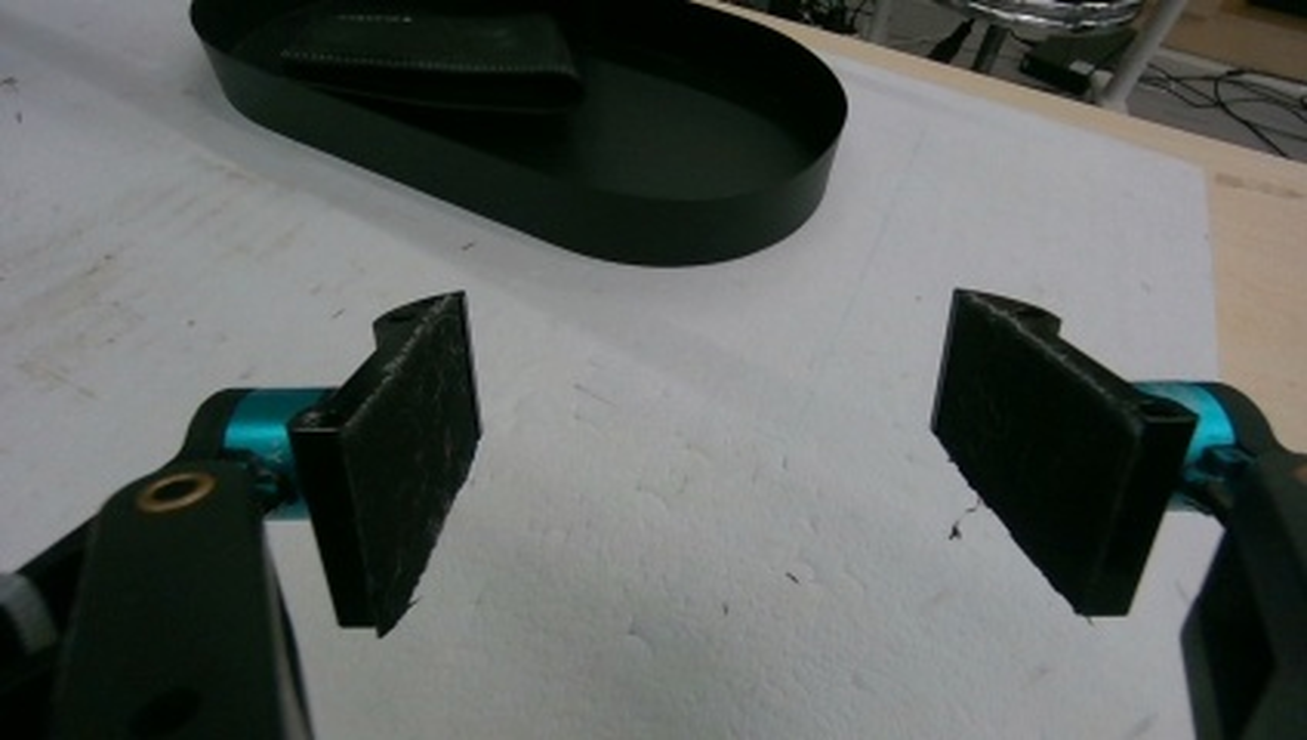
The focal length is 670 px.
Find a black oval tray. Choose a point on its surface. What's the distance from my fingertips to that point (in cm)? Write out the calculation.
Where the fingertips would meet: at (705, 408), depth ≈ 11.2 cm
Black oval tray: at (673, 174), depth ≈ 28.0 cm
Forward = object depth - fingertip depth = 28.0 - 11.2 = 16.8 cm
Right of the fingertips ≈ 0.0 cm
Down from the fingertips ≈ -8.8 cm
Straight-line distance = sqrt(forward^2 + right^2 + down^2) = sqrt(16.8^2 + 0.0^2 + (-8.8)^2) = 19.0 cm
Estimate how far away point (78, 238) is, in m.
0.231
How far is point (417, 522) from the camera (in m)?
0.086
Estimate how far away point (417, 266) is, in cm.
23.3
